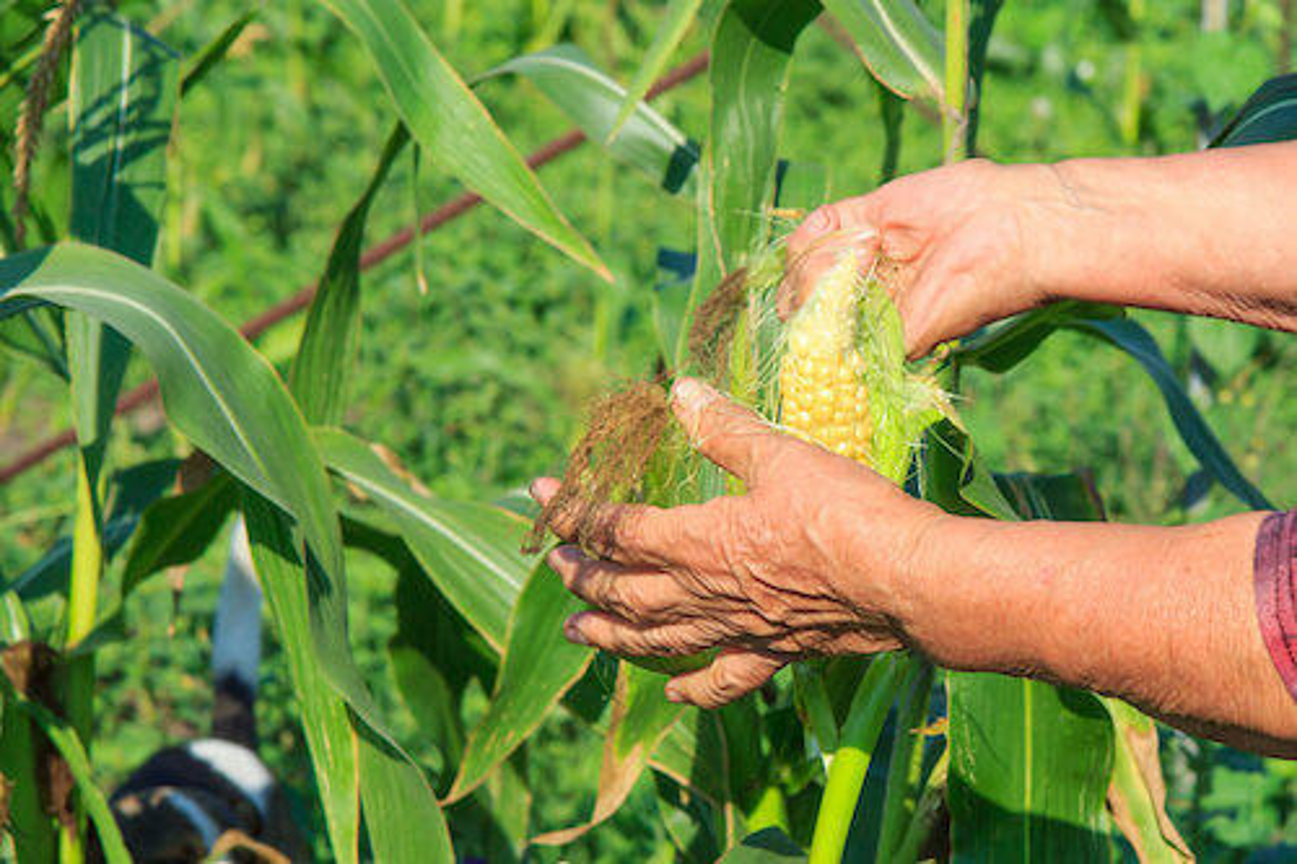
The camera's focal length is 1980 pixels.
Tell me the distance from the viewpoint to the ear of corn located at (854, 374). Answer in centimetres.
81.0 cm

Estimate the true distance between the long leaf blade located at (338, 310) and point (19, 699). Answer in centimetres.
28.1 cm

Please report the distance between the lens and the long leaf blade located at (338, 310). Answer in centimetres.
110.8 cm

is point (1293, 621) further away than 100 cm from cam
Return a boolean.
False

